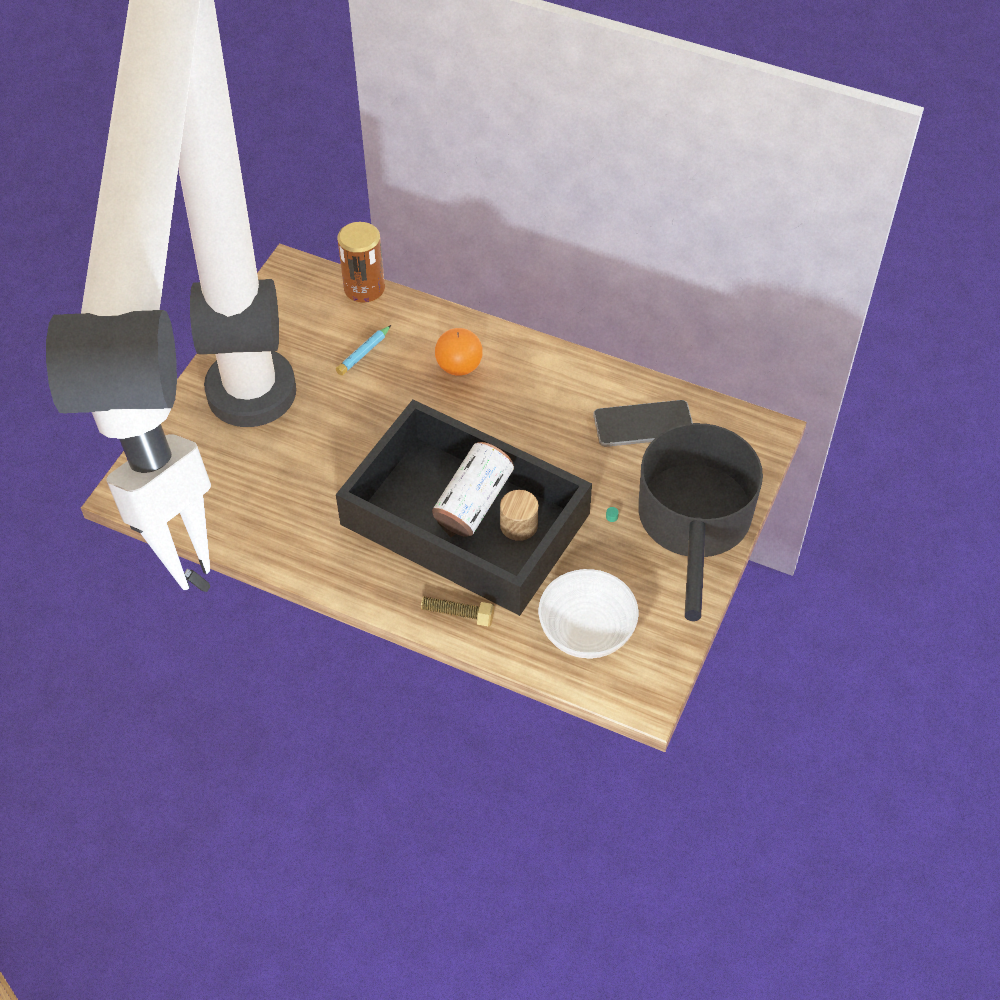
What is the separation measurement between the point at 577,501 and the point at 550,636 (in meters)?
0.207

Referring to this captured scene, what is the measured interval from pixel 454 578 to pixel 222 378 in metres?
0.481

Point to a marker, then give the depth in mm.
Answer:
(362,351), 2386 mm

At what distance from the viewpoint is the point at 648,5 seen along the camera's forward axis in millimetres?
4281

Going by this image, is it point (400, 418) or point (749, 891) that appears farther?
point (749, 891)

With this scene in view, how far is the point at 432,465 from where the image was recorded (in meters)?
2.272

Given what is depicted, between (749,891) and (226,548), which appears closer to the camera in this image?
(226,548)

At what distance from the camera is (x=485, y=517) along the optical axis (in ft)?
7.273

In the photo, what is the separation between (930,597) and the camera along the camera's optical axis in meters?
3.157

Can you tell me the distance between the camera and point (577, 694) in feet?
6.735

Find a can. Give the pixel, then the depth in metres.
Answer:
(361, 262), 2.385 metres

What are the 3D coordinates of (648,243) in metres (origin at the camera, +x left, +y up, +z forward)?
(-0.254, 0.438, 2.627)

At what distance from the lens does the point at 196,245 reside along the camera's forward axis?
2.093 metres

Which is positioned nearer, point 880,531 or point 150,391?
point 150,391

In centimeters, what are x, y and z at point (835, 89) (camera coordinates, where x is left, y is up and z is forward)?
(-48.7, 59.6, 223.0)

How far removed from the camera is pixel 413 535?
2.118 metres

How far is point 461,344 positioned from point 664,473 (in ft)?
1.196

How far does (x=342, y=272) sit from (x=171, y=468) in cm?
83.6

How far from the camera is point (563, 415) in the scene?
7.640 feet
